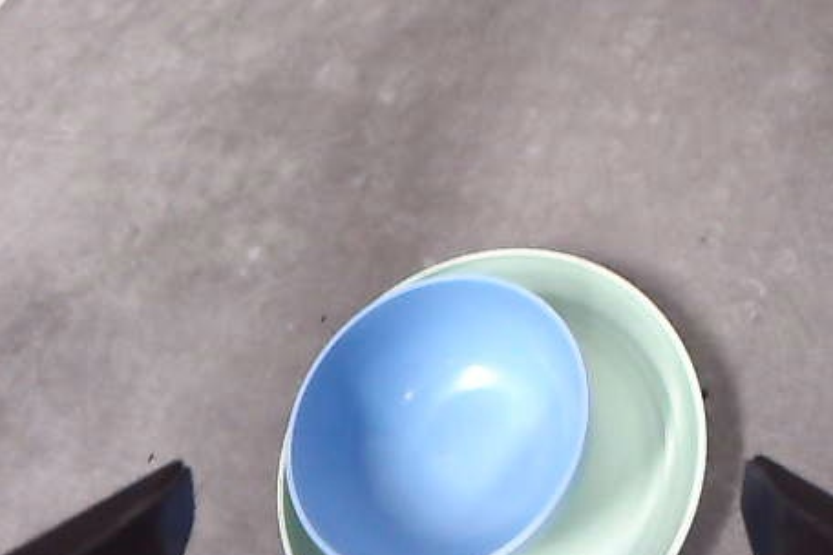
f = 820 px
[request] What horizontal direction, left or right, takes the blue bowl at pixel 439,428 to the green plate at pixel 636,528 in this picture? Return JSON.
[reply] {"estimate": "right"}
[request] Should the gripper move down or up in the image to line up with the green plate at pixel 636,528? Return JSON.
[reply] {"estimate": "down"}
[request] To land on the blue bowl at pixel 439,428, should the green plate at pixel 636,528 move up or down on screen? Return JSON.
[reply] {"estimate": "up"}
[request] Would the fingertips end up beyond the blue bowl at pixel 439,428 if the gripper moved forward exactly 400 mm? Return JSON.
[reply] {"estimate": true}
